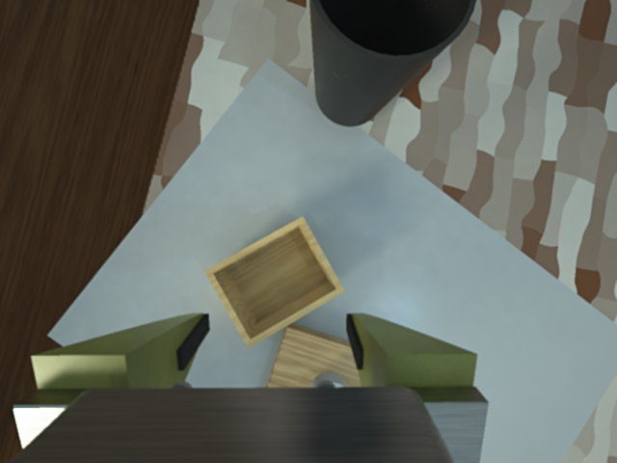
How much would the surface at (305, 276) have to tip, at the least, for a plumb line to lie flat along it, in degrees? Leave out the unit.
90
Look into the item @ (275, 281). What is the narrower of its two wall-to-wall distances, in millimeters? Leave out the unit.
53
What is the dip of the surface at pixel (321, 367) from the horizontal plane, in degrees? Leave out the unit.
1
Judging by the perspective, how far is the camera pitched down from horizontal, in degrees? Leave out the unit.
86
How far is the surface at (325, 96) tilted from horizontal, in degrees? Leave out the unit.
83
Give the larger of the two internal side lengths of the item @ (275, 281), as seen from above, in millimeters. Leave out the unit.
70
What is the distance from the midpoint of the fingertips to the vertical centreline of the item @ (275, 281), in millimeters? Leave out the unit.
9
